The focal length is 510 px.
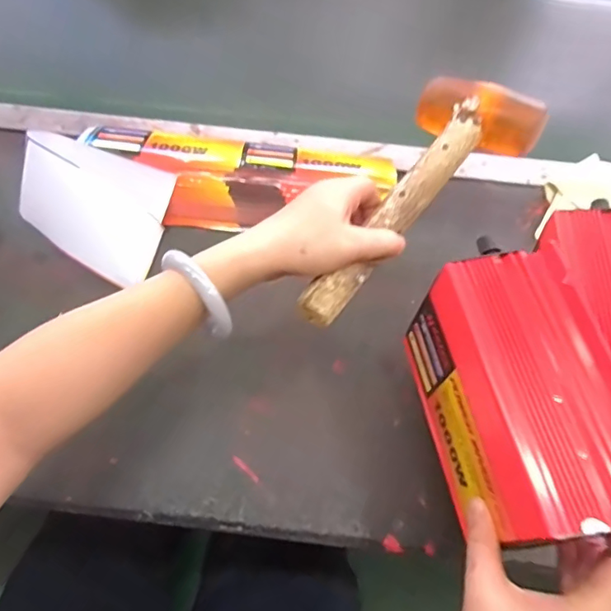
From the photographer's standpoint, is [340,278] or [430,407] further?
[430,407]

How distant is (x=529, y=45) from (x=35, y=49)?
1066mm

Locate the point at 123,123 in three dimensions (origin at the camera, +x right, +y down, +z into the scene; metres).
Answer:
(-0.221, -0.221, 0.589)

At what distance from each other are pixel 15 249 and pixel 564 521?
1.634ft

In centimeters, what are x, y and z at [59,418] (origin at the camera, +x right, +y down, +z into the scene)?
(-15.3, 7.0, 30.7)

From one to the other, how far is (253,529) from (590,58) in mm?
1008

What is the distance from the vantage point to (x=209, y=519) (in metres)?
0.420

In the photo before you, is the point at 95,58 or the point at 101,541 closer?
the point at 101,541

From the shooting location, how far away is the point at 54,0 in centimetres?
108.0

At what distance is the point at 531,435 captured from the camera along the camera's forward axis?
1.065 feet

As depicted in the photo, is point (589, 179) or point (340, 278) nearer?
point (340, 278)

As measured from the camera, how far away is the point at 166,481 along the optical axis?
0.450 m

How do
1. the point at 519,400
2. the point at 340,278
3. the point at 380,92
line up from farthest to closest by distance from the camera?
the point at 380,92 → the point at 340,278 → the point at 519,400

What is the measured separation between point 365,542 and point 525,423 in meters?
0.181

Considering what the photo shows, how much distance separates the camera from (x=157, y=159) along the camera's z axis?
52.9 centimetres

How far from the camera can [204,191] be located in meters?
0.534

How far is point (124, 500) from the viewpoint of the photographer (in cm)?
43.7

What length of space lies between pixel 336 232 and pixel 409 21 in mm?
772

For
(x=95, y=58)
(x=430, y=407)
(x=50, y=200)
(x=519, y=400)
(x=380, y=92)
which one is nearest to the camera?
(x=519, y=400)

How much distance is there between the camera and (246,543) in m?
0.565

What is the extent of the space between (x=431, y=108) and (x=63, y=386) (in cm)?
40.6

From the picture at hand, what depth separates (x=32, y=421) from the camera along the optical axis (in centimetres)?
29.5

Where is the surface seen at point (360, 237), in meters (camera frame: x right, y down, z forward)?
(0.038, -0.050, 0.374)
